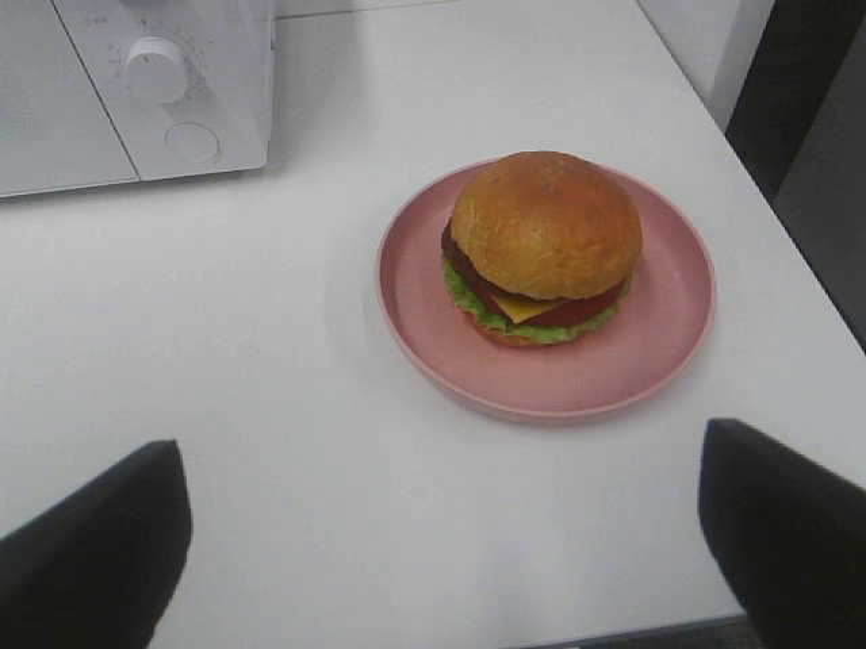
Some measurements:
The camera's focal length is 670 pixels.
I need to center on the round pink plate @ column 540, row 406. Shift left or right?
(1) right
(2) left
1
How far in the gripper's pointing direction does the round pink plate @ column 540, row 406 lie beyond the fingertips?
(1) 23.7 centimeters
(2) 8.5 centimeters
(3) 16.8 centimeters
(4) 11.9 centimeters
1
